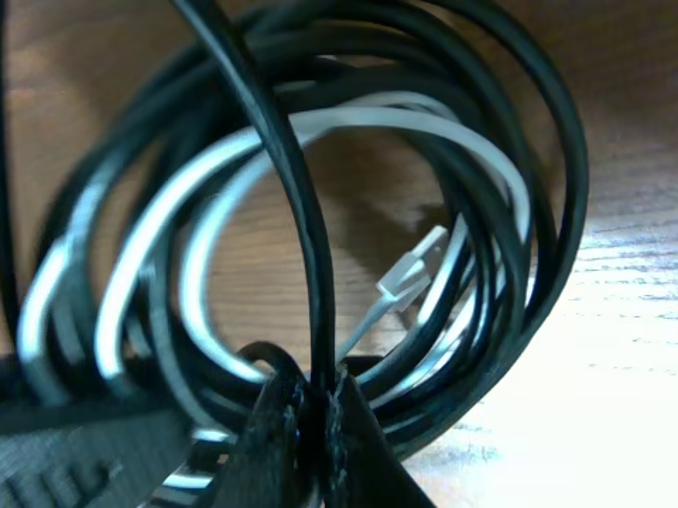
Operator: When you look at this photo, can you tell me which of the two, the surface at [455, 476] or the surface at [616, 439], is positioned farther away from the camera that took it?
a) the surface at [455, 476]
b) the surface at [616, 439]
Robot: a
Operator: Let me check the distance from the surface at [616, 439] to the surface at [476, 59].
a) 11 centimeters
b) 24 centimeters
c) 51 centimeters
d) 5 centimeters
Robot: a
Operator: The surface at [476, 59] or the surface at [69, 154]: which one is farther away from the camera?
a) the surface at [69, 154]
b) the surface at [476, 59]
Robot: a
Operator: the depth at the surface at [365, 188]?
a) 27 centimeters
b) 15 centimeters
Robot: b
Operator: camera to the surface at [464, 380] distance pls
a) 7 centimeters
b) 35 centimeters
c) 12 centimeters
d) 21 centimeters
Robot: c
